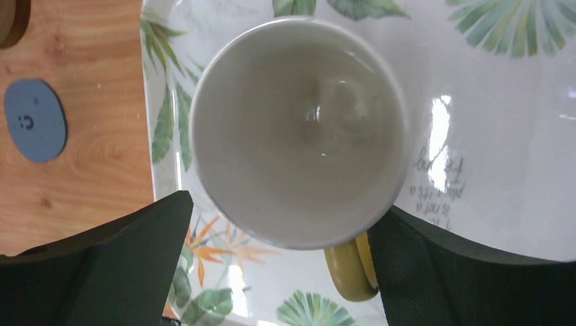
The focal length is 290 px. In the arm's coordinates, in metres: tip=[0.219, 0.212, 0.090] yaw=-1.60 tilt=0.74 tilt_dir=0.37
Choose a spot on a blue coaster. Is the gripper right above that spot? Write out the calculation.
Blue coaster: pixel (34, 119)
Spot straight below the gripper: (308, 170)
Error right in the picture ≈ -0.284 m
Error up in the picture ≈ 0.033 m
Picture right, in the arm's axes = (cos(yaw), sin(yaw)) = (cos(-1.60), sin(-1.60)) = (-0.029, -1.000)
Picture up, in the arm's axes = (-sin(yaw), cos(yaw)) = (1.000, -0.029)
Move = error right * picture right + error up * picture up = -0.284 * (-0.029, -1.000) + 0.033 * (1.000, -0.029) = (0.041, 0.283) m
New position = tip + move = (0.219, 0.212) + (0.041, 0.283) = (0.260, 0.495) m
Length of the move = sqrt(0.041^2 + 0.283^2) = 0.286 m
Lined up (within 0.02 m)? 0.286 >= 0.02, so no
